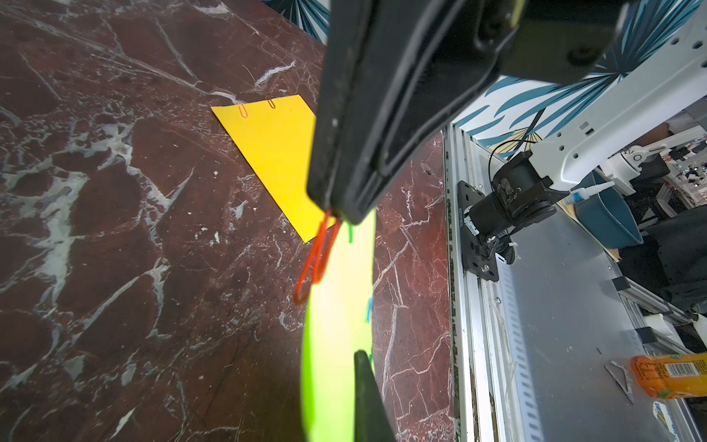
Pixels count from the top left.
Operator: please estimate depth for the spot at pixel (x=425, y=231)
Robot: 0.410 metres
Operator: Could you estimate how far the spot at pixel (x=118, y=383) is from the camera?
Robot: 0.178 metres
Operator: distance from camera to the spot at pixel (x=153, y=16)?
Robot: 0.363 metres
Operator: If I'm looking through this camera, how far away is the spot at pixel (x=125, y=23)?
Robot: 0.334 metres
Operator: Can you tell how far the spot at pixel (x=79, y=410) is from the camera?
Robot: 0.164 metres
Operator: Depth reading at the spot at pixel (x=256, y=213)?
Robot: 0.289 metres
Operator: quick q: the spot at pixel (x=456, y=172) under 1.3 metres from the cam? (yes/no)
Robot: yes
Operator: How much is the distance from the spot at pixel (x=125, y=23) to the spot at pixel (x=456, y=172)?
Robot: 0.592 metres
